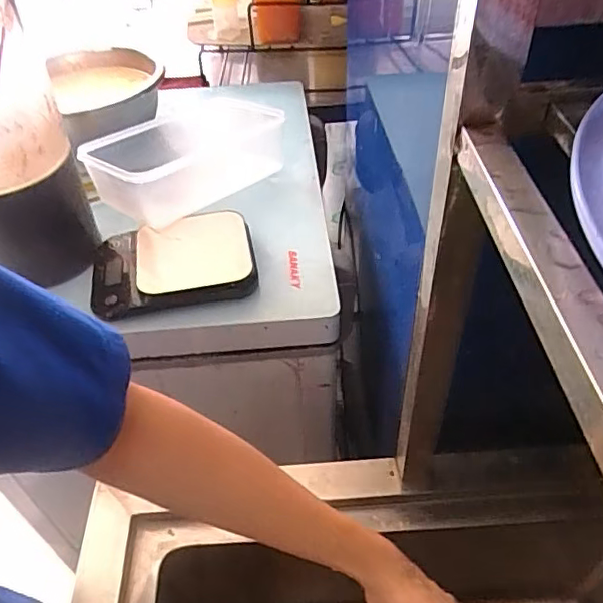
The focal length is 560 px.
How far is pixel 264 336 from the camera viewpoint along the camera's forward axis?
654mm

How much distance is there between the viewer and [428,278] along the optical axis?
41.0 cm

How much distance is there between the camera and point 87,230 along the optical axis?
0.713m

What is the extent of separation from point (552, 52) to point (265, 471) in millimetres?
320

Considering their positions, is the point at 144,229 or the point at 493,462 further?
the point at 144,229

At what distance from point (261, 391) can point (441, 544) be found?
275 mm

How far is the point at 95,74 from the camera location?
0.988m

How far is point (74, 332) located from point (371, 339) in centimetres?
123.1

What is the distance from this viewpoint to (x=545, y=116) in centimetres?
32.1

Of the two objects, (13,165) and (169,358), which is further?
(169,358)

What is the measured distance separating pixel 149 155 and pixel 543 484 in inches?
26.56

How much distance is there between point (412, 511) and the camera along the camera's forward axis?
57.5 cm

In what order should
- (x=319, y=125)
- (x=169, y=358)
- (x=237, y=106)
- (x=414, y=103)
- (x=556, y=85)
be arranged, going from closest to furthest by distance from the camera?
1. (x=556, y=85)
2. (x=169, y=358)
3. (x=237, y=106)
4. (x=319, y=125)
5. (x=414, y=103)

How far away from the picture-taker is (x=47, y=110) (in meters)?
0.585

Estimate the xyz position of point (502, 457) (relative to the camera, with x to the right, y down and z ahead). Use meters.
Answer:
(0.216, 0.168, 0.608)

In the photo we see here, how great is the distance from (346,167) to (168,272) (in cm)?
90.3

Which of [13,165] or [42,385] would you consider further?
[13,165]

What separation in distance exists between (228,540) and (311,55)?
0.965 meters

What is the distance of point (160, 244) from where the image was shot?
687 mm

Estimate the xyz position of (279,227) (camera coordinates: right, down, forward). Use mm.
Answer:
(-29, -98, 754)

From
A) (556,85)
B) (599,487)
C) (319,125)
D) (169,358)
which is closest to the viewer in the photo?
(556,85)

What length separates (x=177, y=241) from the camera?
0.689 metres

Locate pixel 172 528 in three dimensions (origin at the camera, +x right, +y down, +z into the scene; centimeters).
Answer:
(-13.0, 23.0, 57.2)
